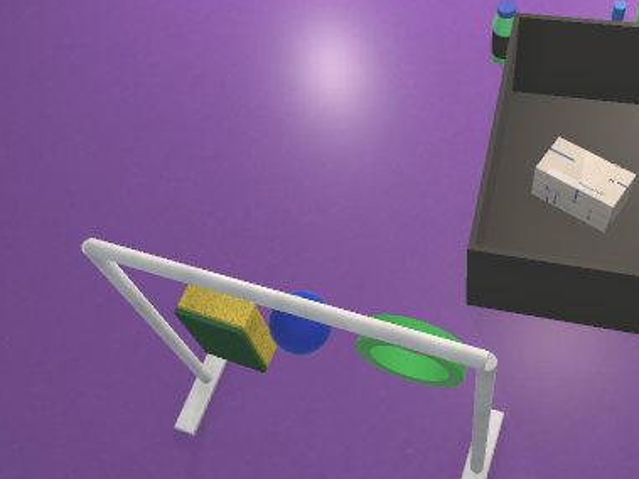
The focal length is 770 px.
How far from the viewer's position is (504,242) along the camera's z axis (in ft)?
3.740

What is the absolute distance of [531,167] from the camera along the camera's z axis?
1194 millimetres

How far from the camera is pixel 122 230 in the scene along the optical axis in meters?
1.263

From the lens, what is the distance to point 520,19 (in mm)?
1130

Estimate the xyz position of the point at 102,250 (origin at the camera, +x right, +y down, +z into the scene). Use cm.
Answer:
(-20.9, 1.1, 74.4)

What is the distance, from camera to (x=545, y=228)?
114.0 cm

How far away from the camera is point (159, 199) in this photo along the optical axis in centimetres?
128.0

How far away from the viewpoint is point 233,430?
106.9cm

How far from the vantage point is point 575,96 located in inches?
48.90

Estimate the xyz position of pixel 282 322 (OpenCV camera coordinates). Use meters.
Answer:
(-0.034, 0.077, 0.708)

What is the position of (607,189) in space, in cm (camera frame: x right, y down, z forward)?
(40.5, -7.0, 107.4)

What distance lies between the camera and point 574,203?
43.87 inches
